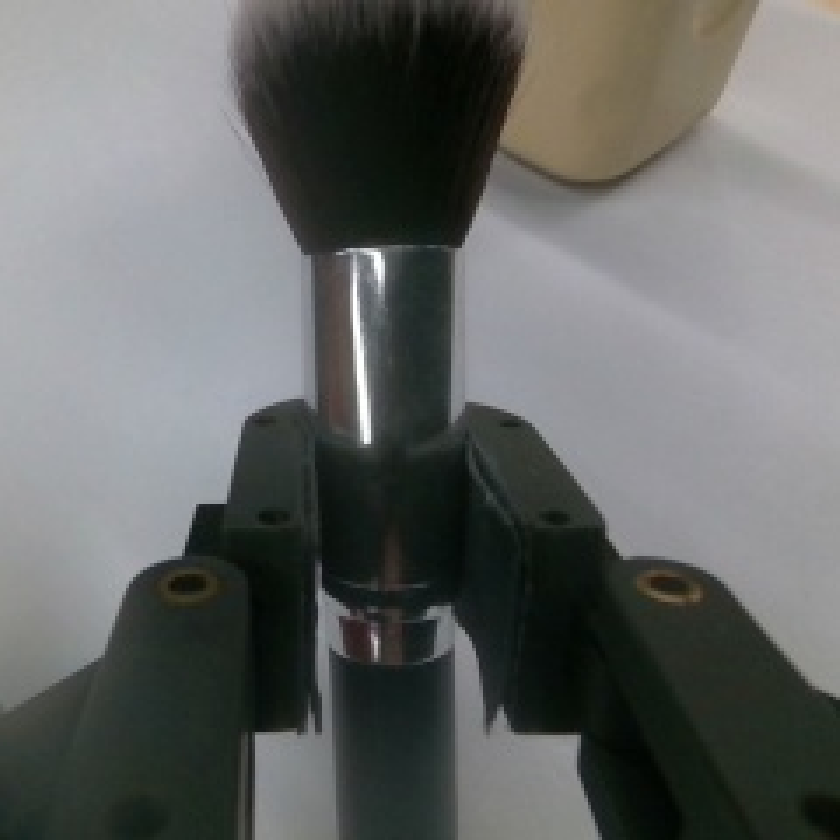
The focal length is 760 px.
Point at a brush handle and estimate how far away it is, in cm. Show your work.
Position in the image: (390, 698)
Edges: (339, 748), (454, 745)
Apparent span = sqrt((454 - 339)^2 + (748 - 745)^2) = 115 px
True span ≈ 1.4 cm
Depth = focal length * true span / apparent span = 760 * 1.4 / 115 = 9.3 cm
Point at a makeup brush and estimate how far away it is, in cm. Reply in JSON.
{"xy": [372, 78], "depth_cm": 8.1}
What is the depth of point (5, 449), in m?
0.213
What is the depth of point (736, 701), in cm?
5.4
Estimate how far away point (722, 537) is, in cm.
18.2
